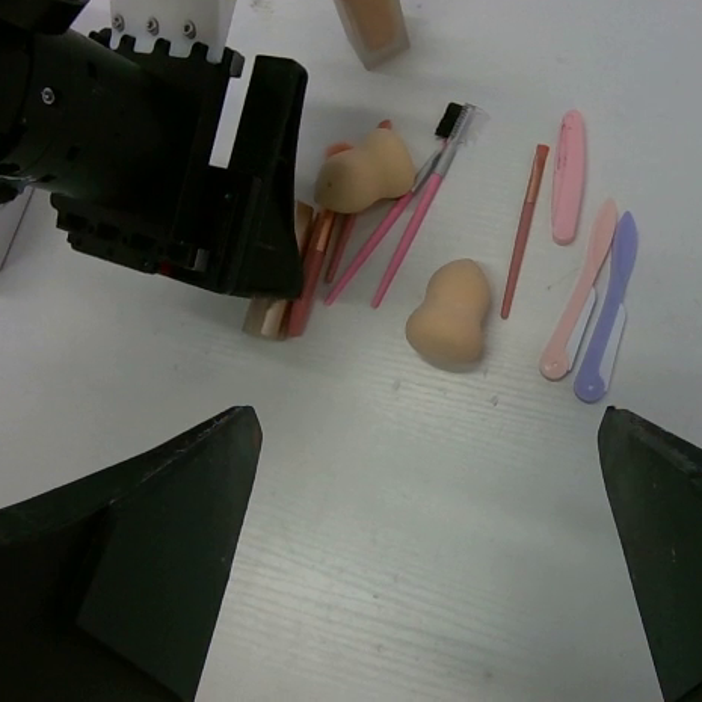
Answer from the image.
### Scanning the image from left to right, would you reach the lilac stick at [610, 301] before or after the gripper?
after

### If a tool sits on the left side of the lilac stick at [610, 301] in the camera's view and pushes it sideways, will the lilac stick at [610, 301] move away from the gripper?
yes

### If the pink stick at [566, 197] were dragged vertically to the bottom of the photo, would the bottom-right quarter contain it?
yes

